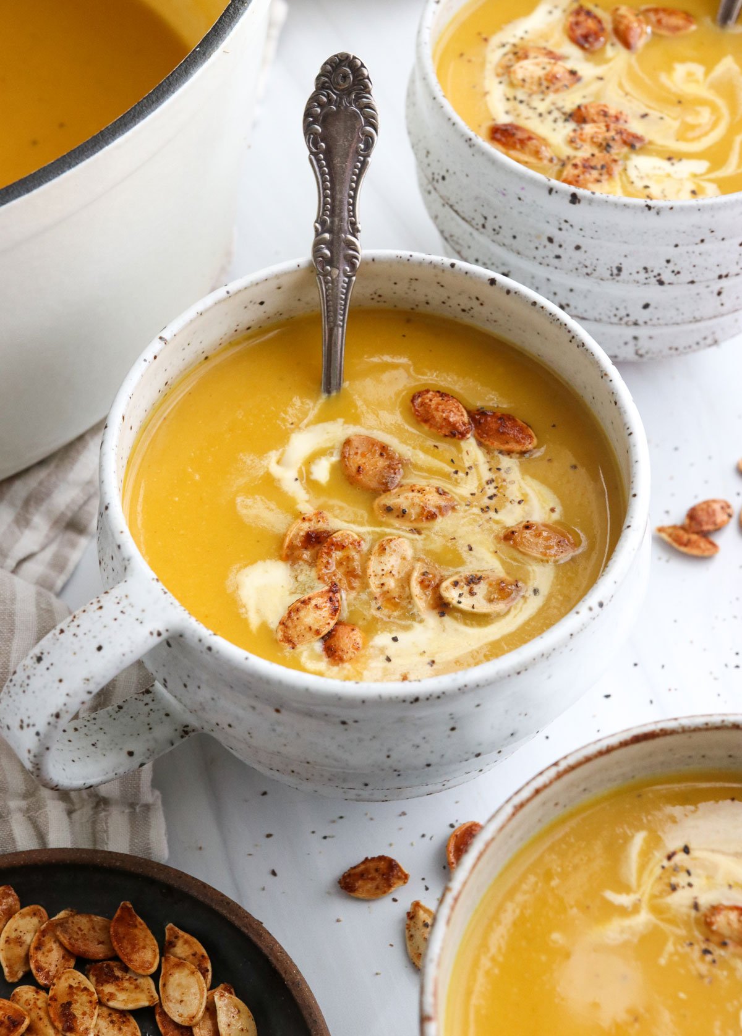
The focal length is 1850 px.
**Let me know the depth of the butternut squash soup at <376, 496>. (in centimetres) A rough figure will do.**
43 centimetres

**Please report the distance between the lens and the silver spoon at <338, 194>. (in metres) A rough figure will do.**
0.43 metres

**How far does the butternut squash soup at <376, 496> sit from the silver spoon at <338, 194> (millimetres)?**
71 millimetres

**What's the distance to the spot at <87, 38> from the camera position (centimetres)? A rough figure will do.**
50 centimetres

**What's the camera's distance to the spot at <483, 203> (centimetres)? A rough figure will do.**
48 centimetres

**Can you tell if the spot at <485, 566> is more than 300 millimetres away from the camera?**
Yes

